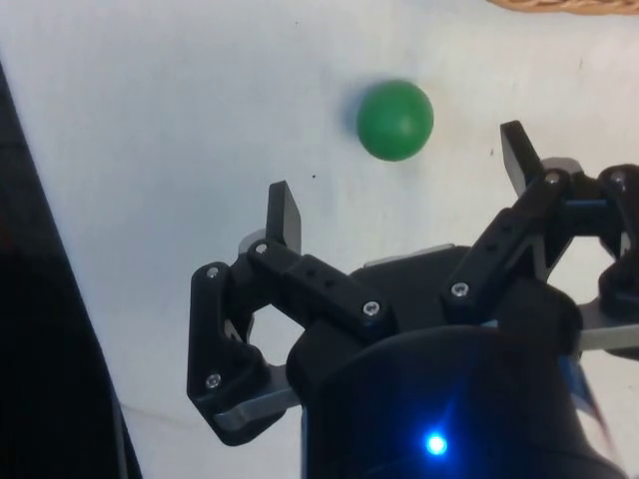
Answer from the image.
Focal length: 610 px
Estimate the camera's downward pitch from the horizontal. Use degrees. 50°
